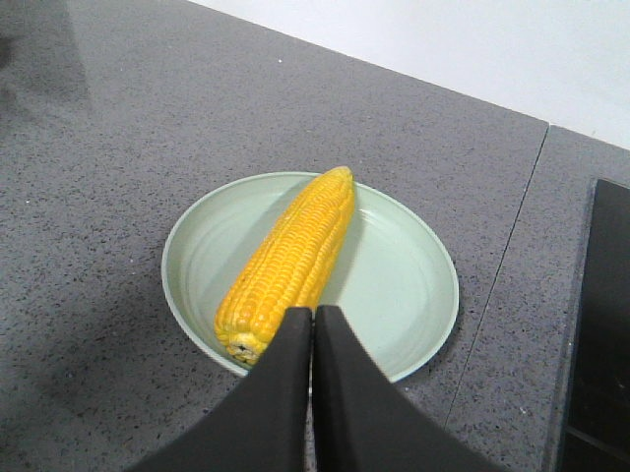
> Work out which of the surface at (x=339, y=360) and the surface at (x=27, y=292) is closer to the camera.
the surface at (x=339, y=360)
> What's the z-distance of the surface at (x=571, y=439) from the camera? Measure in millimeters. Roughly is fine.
258 millimetres
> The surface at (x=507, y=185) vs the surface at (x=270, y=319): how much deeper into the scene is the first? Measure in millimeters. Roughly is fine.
190 millimetres
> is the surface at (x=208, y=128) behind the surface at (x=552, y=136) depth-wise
no
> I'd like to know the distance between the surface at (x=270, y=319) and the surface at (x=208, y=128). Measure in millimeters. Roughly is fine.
254 millimetres
